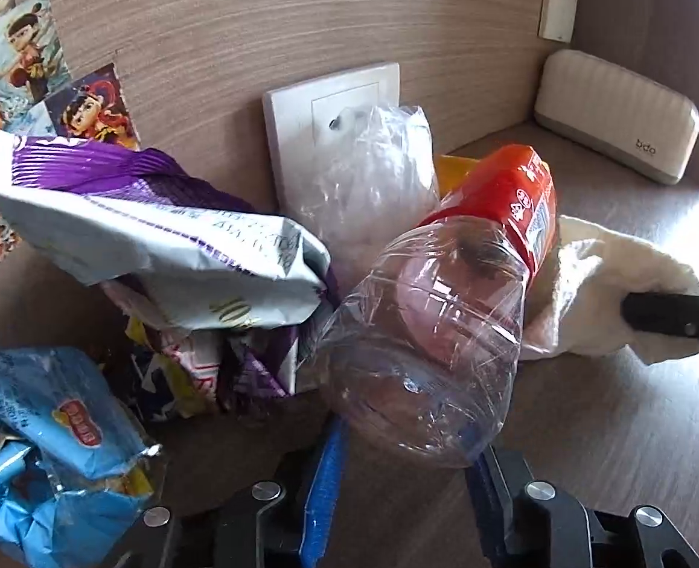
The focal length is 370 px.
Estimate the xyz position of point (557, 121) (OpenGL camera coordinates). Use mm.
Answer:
(203, 175, -312)

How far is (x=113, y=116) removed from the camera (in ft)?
0.35

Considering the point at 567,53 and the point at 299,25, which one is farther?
the point at 567,53

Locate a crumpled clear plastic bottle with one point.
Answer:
[428, 346]

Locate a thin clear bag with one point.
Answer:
[374, 171]

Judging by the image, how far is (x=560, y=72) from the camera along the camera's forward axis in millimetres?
281

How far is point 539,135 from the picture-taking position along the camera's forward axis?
1.034 feet

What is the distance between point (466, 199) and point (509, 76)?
259 millimetres

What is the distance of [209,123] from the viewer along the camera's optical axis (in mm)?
138

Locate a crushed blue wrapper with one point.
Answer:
(30, 449)

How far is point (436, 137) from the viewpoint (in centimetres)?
25.3

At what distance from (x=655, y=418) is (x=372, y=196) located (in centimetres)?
15.2

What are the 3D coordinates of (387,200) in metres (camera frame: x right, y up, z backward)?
(0.014, 0.032, -0.138)

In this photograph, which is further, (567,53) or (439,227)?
(567,53)

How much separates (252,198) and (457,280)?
0.12 m

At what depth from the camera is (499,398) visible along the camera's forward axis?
7.5 cm

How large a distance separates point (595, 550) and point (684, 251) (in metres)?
0.26

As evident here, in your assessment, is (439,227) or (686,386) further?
(686,386)

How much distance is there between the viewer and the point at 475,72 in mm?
241

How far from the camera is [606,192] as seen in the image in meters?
0.24
